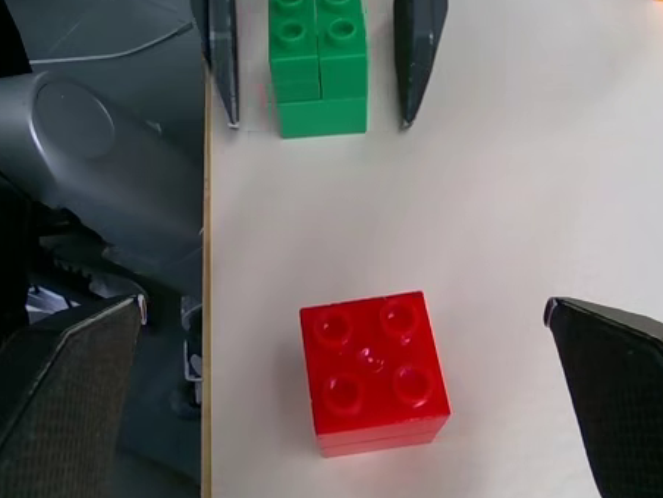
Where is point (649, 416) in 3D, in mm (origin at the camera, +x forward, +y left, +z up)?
(73, -40, -21)

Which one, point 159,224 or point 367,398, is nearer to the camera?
point 367,398

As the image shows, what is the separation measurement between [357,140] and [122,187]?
22.2 centimetres

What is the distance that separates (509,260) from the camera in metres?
0.189

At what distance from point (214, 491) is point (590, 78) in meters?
0.195

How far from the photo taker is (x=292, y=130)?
20.9 cm

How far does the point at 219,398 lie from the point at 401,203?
0.293 ft

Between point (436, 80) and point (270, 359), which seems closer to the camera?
point (270, 359)

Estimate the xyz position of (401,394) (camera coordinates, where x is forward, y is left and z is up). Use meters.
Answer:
(0.130, -0.016, -0.033)

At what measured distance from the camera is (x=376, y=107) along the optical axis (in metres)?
0.220

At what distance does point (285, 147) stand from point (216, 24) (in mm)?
48

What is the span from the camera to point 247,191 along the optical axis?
208 mm

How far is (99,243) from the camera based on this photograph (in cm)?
41.4

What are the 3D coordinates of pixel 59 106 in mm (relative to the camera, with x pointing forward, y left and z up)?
(355, 169, 88)

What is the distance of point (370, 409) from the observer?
0.429ft

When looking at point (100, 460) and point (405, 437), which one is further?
point (405, 437)

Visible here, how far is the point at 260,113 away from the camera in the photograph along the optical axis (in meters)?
0.222

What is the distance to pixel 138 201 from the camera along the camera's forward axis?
392 mm

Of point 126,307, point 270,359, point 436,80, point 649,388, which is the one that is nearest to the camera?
point 649,388

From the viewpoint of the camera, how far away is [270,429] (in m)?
0.165

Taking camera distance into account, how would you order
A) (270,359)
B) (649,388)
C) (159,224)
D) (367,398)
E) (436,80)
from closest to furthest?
(649,388)
(367,398)
(270,359)
(436,80)
(159,224)

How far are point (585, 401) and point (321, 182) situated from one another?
0.134 meters

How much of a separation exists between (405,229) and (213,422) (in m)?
0.088
